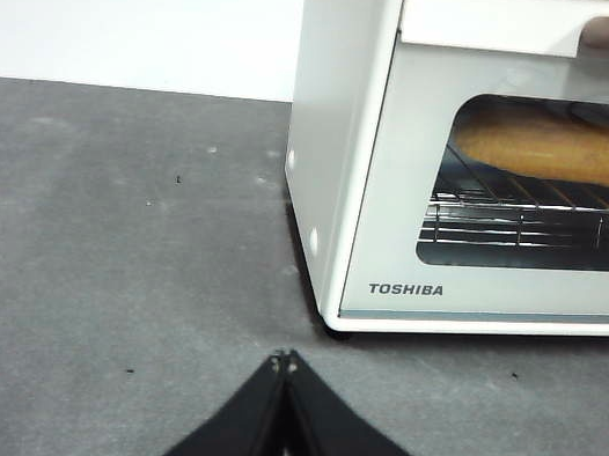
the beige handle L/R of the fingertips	Right.
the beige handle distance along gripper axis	4.5 inches.
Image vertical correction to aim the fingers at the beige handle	Up.
